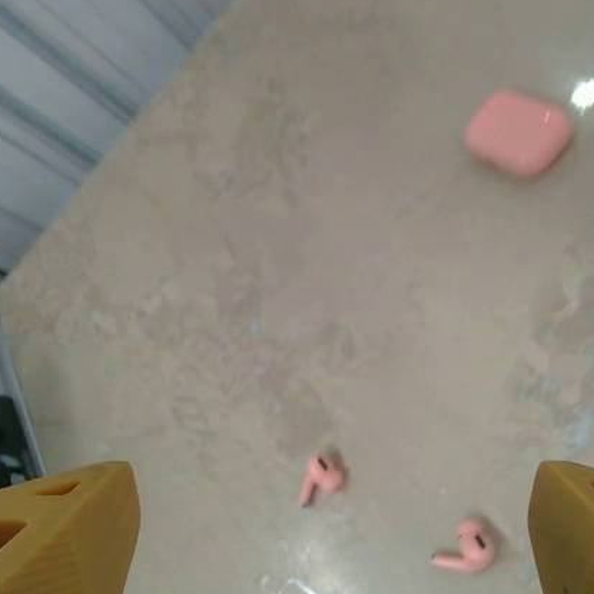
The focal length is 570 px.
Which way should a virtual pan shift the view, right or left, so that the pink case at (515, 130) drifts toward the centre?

right

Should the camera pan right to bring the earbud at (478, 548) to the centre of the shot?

yes

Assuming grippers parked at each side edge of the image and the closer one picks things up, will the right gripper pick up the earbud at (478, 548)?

yes

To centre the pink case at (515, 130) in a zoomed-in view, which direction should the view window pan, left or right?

right

